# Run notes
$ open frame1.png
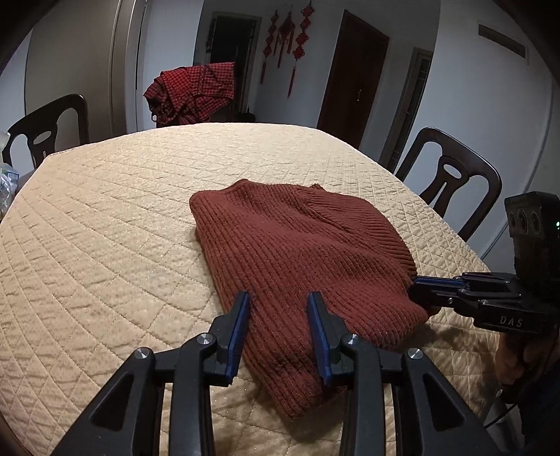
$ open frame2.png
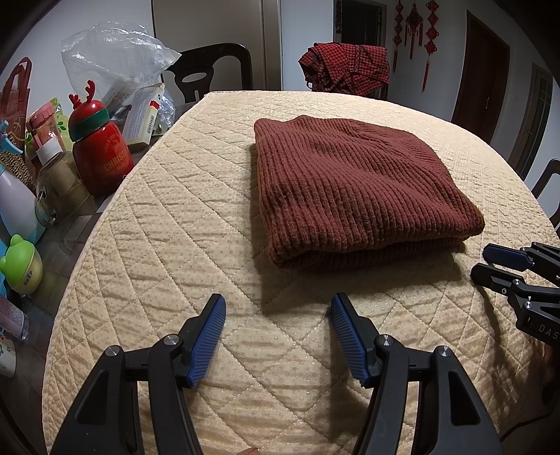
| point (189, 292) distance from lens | 0.127 metres |
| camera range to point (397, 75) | 1.899 metres |
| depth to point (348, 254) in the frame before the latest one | 0.162 metres |
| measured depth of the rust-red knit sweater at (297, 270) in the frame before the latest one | 0.145 metres |
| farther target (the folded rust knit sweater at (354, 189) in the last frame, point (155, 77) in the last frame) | Point (155, 77) in the last frame |
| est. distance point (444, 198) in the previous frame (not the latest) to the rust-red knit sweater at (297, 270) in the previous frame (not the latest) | 0.708 metres |
